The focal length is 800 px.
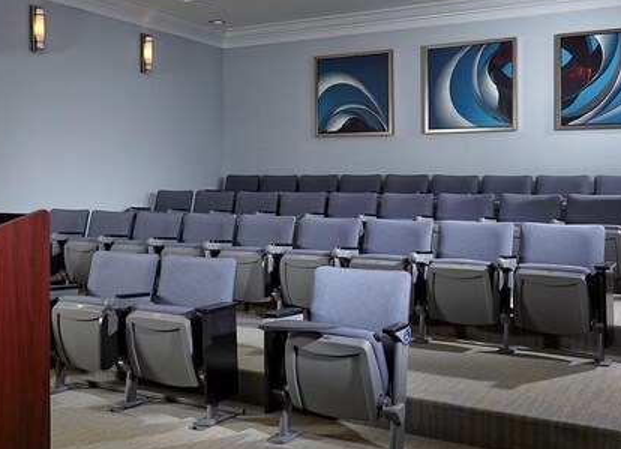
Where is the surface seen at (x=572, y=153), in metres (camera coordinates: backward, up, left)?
(-8.47, 0.72, -2.67)

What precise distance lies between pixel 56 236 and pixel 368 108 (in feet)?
14.7

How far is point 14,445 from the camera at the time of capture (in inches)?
81.9

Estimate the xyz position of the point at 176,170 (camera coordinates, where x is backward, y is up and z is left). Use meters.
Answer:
(-9.46, 0.64, 1.60)

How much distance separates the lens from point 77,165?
793 centimetres

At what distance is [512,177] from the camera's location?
816 cm

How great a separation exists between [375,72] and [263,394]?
239 inches

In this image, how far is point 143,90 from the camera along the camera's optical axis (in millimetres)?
8877

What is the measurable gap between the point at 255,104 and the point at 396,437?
7352 mm

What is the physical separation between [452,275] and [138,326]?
187cm

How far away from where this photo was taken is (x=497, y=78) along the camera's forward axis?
8.83 meters

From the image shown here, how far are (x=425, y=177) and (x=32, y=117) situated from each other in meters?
4.05

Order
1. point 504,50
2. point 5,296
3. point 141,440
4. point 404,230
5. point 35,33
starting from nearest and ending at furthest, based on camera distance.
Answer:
point 5,296 < point 141,440 < point 404,230 < point 35,33 < point 504,50

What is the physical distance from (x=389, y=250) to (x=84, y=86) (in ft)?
13.7

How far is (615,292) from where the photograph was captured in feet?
19.3

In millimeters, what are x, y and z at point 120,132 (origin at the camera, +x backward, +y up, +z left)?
(-8549, 990, 2051)

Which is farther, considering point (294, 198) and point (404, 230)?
point (294, 198)

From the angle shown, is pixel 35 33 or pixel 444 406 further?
pixel 35 33

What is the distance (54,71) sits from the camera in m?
7.62

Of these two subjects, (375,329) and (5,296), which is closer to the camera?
(5,296)

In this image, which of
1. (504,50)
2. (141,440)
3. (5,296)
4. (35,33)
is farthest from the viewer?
(504,50)

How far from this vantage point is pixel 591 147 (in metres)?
8.39

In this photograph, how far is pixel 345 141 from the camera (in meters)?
9.69
